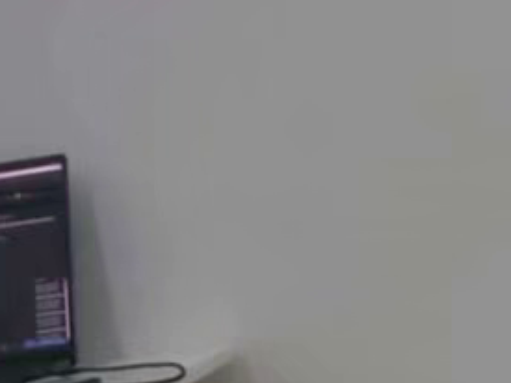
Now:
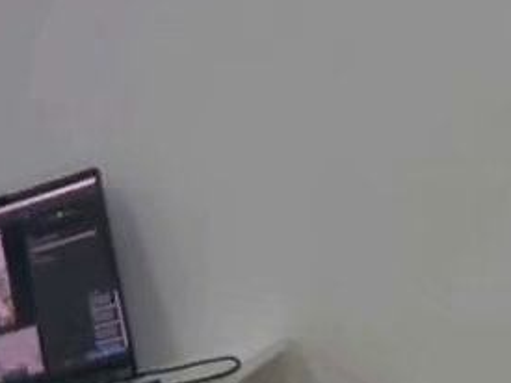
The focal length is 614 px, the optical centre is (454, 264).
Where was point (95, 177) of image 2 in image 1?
[62, 164]
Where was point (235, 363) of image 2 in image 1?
[179, 370]
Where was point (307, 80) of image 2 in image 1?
[291, 101]
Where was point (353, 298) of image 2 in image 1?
[307, 319]
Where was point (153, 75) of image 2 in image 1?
[137, 72]
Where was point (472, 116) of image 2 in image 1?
[447, 158]
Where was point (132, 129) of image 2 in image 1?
[108, 121]
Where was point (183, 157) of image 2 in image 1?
[155, 156]
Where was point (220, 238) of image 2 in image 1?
[181, 242]
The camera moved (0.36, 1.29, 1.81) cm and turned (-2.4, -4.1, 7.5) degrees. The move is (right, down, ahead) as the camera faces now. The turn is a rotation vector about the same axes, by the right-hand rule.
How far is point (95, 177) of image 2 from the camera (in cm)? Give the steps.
In image 1: (62, 164)
Lens distortion: too large to triangulate
Estimated depth: about 75.8 cm
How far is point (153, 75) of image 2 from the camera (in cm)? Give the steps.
In image 1: (137, 72)
Lens distortion: small
Corrected for the turn = (137, 72) rotated by (2.4, 4.1, -7.5) degrees = (164, 90)
Disparity in y = 90 - 75 = 15 px
Pixels from centre = 90 - 264 = -174 px
Depth = (focal length * move down - pixels from centre * move ahead) / disparity = (614 * 1.29 - (-174) * 1.81) / 15 = (792.06 - (-314.94)) / 15 = 1107 / 15 = 73.8 cm
